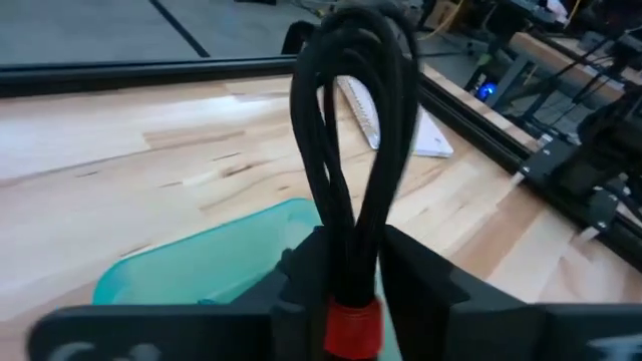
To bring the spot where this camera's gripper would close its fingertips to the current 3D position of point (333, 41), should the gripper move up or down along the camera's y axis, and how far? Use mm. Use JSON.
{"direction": "up", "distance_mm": 56}

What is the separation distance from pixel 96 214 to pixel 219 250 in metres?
0.087

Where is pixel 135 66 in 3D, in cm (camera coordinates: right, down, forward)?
(-19.3, -12.0, 33.0)

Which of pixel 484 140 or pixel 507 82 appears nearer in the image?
pixel 484 140

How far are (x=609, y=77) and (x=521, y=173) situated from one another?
1389 millimetres

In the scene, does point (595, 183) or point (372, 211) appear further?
point (595, 183)

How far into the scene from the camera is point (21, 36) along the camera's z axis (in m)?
1.608

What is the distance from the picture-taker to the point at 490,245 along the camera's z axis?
338mm

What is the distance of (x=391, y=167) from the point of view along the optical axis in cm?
8.7

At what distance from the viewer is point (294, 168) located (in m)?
0.324

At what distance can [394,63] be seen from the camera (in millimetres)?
82

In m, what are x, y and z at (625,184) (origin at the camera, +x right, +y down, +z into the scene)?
(0.424, 0.000, 0.453)

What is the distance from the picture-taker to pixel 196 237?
234 mm

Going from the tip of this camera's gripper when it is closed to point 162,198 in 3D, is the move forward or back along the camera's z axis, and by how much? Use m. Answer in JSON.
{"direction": "forward", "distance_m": 0.140}

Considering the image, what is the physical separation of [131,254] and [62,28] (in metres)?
2.227

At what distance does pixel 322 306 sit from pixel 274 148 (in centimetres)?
26.9

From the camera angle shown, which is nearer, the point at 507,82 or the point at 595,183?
the point at 595,183

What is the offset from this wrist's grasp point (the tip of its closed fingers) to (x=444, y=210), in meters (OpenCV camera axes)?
(0.122, 0.010, 0.247)

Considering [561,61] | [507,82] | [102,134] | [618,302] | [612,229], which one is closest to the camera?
[102,134]

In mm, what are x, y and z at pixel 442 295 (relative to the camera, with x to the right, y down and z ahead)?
(23, 22, 62)

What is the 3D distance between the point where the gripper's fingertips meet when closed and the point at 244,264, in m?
0.142

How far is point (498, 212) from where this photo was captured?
1.270 feet

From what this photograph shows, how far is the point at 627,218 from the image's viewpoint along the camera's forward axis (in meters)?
0.432

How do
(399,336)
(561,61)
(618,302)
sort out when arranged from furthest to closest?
1. (561,61)
2. (618,302)
3. (399,336)

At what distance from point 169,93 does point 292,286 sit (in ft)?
1.117

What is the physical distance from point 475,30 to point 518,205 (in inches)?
170.64

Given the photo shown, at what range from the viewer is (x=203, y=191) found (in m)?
0.267
